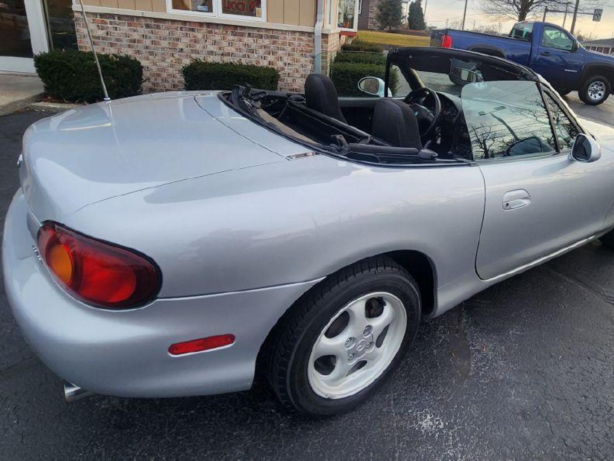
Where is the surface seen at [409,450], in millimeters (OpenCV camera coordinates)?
(420, 897, 1902)

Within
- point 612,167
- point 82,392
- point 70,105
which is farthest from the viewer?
point 70,105

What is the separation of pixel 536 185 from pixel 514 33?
40.8 feet

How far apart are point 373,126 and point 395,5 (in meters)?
40.3

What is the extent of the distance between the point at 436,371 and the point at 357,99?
230 centimetres

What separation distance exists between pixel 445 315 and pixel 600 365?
33.5 inches

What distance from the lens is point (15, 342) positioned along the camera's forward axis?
2.43 m

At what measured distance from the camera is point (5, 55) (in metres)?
9.47

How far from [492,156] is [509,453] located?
141 centimetres

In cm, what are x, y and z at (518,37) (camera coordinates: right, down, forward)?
(573, -522, 1245)

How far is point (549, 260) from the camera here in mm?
2933

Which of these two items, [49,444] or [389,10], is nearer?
[49,444]

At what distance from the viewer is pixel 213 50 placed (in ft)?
28.4

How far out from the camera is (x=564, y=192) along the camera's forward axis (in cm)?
259

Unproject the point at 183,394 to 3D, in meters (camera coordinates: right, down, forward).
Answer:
(-0.42, 0.57, 1.65)

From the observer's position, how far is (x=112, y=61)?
7.54 metres

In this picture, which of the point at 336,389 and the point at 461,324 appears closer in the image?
the point at 336,389

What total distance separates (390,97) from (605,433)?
2706 millimetres

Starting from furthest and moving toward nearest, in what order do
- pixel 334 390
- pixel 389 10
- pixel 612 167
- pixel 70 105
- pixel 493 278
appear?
pixel 389 10
pixel 70 105
pixel 612 167
pixel 493 278
pixel 334 390

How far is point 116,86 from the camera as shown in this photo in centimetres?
760

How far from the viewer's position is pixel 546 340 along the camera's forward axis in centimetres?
261

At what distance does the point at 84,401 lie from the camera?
210cm

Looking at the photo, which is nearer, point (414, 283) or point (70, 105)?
point (414, 283)
